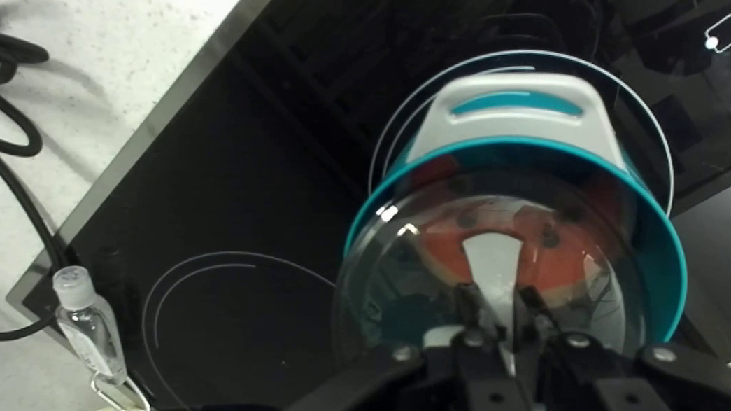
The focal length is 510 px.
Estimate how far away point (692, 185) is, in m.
0.226
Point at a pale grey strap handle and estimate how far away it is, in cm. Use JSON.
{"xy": [585, 130], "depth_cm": 14.4}
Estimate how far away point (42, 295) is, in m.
0.349
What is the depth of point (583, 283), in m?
0.163
